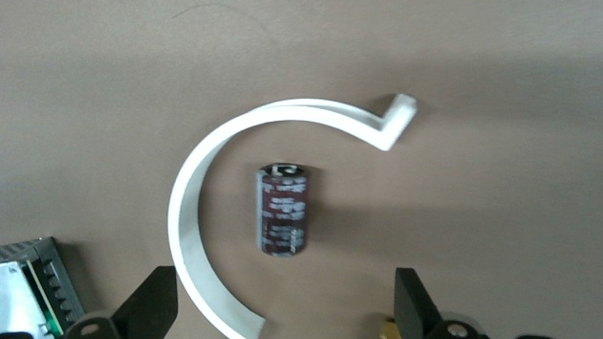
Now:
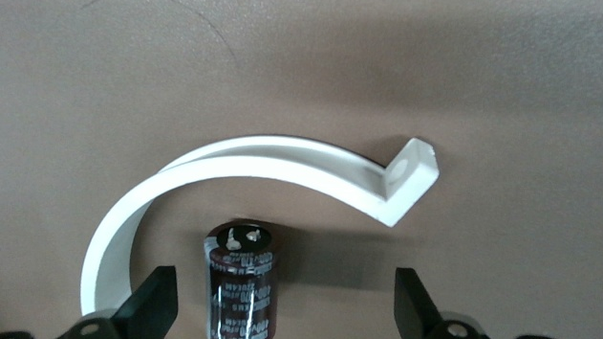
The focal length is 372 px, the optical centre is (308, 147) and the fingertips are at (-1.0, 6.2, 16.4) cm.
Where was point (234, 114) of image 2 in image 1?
[276, 85]
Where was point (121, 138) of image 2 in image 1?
[196, 107]
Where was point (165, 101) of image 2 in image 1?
[227, 79]
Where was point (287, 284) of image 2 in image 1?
[316, 212]
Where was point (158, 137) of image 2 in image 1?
[222, 105]
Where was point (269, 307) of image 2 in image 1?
[304, 221]
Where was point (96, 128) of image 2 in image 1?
[179, 102]
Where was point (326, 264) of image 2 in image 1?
[343, 195]
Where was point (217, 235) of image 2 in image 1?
[266, 169]
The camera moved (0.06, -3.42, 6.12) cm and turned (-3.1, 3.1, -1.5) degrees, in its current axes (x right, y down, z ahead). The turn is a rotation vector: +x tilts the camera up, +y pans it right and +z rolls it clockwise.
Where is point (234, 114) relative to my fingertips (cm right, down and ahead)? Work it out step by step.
Same point in image 1: (276, 85)
Lens distortion: small
Without the rotation = (276, 85) rotated by (3.1, -3.1, 1.5) degrees = (257, 63)
Disparity in y = 63 − 114 = -51 px
Pixels from centre = 63 − 147 = -84 px
Depth = (focal length × move down − pixels from centre × move ahead) / disparity = (372 × (-3.42) − (-84) × 6.12) / (-51) = (-1272.24 − (-514.08)) / (-51) = -758.16 / (-51) = 14.9 cm
Right of the camera = (x − centre x) × depth / focal length = (234 − 308) × 14.9 / 372 = -3.0 cm
Down from the camera = (y − centre y) × depth / focal length = (114 − 147) × 14.9 / 372 = -1.3 cm
Offset = (right, down, depth) − fingertips = (-3.0, -1.3, 14.9) − (-1.0, 6.2, 16.4) = (-2.0, -7.5, -1.5) cm
If I closed now, would that point be between the fingertips? no
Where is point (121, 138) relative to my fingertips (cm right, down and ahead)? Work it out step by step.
Same point in image 1: (196, 107)
Lens distortion: small
Without the rotation = (196, 107) rotated by (3.1, -3.1, 1.5) degrees = (174, 82)
Disparity in y = 82 − 138 = -56 px
Pixels from centre = 82 − 147 = -65 px
Depth = (focal length × move down − pixels from centre × move ahead) / disparity = (372 × (-3.42) − (-65) × 6.12) / (-56) = (-1272.24 − (-397.8)) / (-56) = -874.44 / (-56) = 15.6 cm
Right of the camera = (x − centre x) × depth / focal length = (121 − 308) × 15.6 / 372 = -7.8 cm
Down from the camera = (y − centre y) × depth / focal length = (138 − 147) × 15.6 / 372 = -0.4 cm
Offset = (right, down, depth) − fingertips = (-7.8, -0.4, 15.6) − (-1.0, 6.2, 16.4) = (-6.8, -6.6, -0.8) cm
If I closed now, would that point be between the fingertips? no
